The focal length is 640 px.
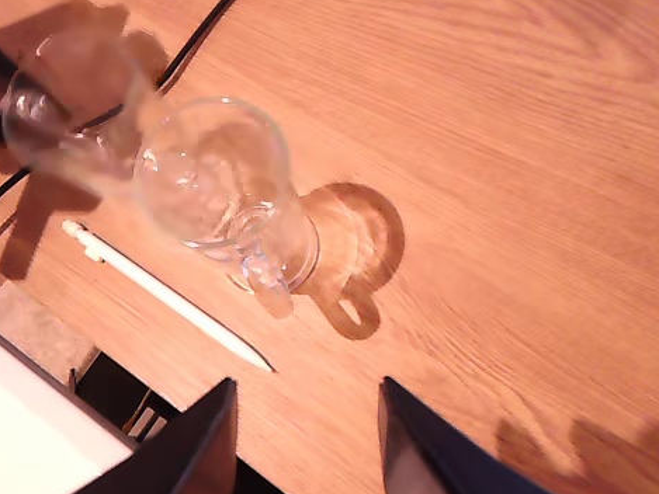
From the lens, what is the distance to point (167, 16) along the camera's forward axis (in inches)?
15.75

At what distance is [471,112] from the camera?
1.180 feet

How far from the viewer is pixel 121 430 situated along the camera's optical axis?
0.354 metres

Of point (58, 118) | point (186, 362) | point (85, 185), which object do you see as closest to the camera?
point (58, 118)

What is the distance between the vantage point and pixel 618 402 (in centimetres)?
31.0

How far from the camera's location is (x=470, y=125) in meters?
0.358

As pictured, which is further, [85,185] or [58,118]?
[85,185]

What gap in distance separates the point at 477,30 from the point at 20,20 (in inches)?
11.35

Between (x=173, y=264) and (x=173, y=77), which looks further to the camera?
(x=173, y=77)

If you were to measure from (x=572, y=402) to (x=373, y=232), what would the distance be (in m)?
0.129

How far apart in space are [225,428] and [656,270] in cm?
28.0

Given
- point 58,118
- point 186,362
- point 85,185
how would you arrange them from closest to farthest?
1. point 58,118
2. point 186,362
3. point 85,185

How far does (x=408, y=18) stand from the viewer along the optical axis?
0.380 meters

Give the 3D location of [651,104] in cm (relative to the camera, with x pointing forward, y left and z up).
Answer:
(35.0, -16.9, 7.5)

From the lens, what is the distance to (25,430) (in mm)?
337

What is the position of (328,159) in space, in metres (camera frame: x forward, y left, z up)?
(0.361, 0.001, 0.050)

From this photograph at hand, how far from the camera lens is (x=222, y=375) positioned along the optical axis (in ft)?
1.101

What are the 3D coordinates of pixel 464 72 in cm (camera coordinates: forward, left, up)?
(36.7, -7.5, 9.8)

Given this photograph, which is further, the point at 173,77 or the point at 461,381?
the point at 173,77

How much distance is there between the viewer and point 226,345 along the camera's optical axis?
33.7 centimetres

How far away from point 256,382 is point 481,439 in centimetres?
11.6

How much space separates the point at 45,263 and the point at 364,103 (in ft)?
0.677

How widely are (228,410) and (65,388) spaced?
276mm
